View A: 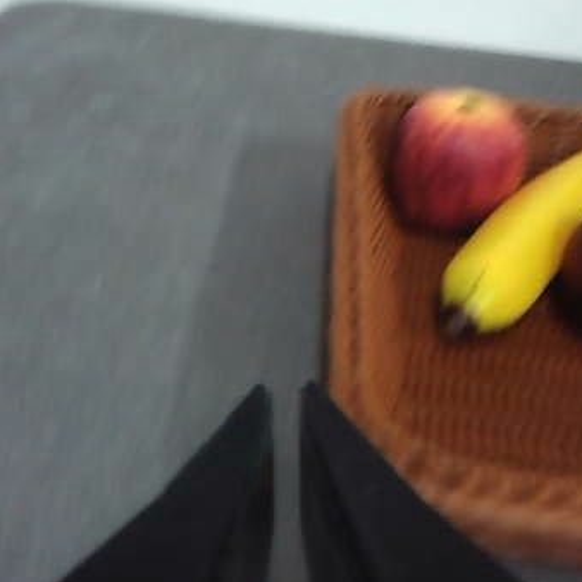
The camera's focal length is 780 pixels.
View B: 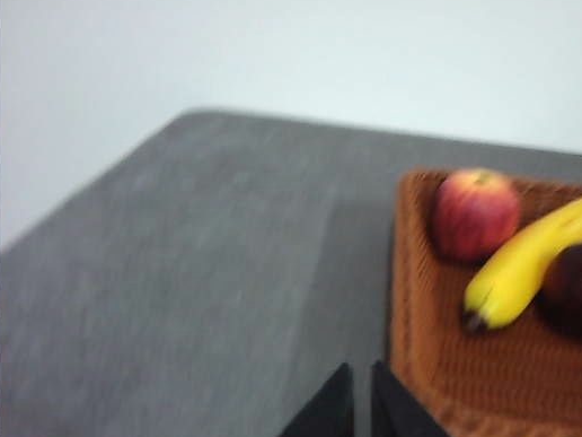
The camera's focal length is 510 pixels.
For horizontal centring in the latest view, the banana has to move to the left.
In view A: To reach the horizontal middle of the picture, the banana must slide left.
